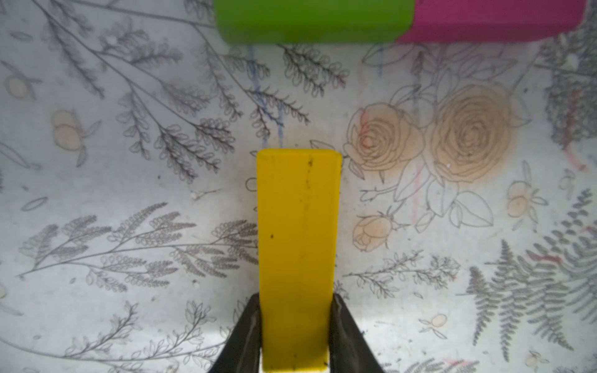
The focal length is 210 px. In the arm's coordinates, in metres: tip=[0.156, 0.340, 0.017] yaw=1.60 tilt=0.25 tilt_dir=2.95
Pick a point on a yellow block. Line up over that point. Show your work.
Yellow block: pixel (301, 312)
Where the gripper would land: (296, 305)
Offset right in the picture ≈ 0.001 m
Offset up in the picture ≈ 0.005 m (as if seen from straight overhead; perspective puts the point's pixel below the landing spot)
Picture right, in the arm's axes = (cos(yaw), sin(yaw)) = (cos(1.60), sin(1.60)) = (-0.029, 1.000)
Picture up, in the arm's axes = (-sin(yaw), cos(yaw)) = (-1.000, -0.029)
Move = offset right · picture right + offset up · picture up = 0.001 · (-0.029, 1.000) + 0.005 · (-1.000, -0.029) = (-0.005, 0.001) m
Target = tip + move = (0.156, 0.340) + (-0.005, 0.001) = (0.151, 0.341) m
Length of the move = √((-0.005)² + 0.001²) = 0.005 m
Lined up already (within 0.02 m)? 0.005 < 0.02, so yes
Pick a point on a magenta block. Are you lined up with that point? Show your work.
Magenta block: pixel (446, 21)
Where the gripper would land: (296, 305)
Offset right in the picture ≈ 0.046 m
Offset up in the picture ≈ 0.104 m
Picture right, in the arm's axes = (cos(yaw), sin(yaw)) = (cos(1.60), sin(1.60)) = (-0.029, 1.000)
Picture up, in the arm's axes = (-sin(yaw), cos(yaw)) = (-1.000, -0.029)
Move = offset right · picture right + offset up · picture up = 0.046 · (-0.029, 1.000) + 0.104 · (-1.000, -0.029) = (-0.105, 0.043) m
Target = tip + move = (0.156, 0.340) + (-0.105, 0.043) = (0.051, 0.383) m
Length of the move = √((-0.105)² + 0.043²) = 0.113 m
Lined up (within 0.02 m)? 0.113 ≥ 0.02, so no
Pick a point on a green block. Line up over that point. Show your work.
Green block: pixel (249, 21)
Where the gripper would land: (296, 305)
Offset right in the picture ≈ -0.016 m
Offset up in the picture ≈ 0.101 m
Picture right, in the arm's axes = (cos(yaw), sin(yaw)) = (cos(1.60), sin(1.60)) = (-0.029, 1.000)
Picture up, in the arm's axes = (-sin(yaw), cos(yaw)) = (-1.000, -0.029)
Move = offset right · picture right + offset up · picture up = -0.016 · (-0.029, 1.000) + 0.101 · (-1.000, -0.029) = (-0.101, -0.019) m
Target = tip + move = (0.156, 0.340) + (-0.101, -0.019) = (0.055, 0.321) m
Length of the move = √((-0.101)² + (-0.019)²) = 0.103 m
Lined up already (within 0.02 m)? 0.103 ≥ 0.02, so no
